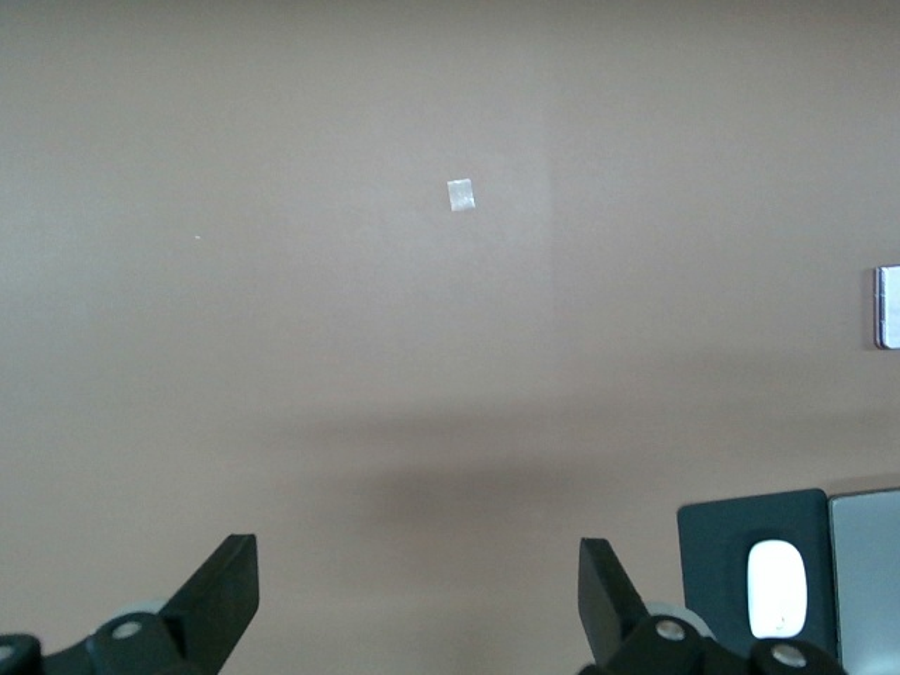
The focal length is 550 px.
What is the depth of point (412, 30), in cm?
54.5
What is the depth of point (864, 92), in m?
0.55
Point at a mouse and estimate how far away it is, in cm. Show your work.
Position in the image: (776, 570)
Edges: (747, 589), (806, 589)
Size in pixels = 806 − 747 = 59 px
Physical size ≈ 6.2 cm
Distance = focal length × physical size ÷ size in pixels = 550 × 6.2 ÷ 59 = 57.8 cm
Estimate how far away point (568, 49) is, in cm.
54.5
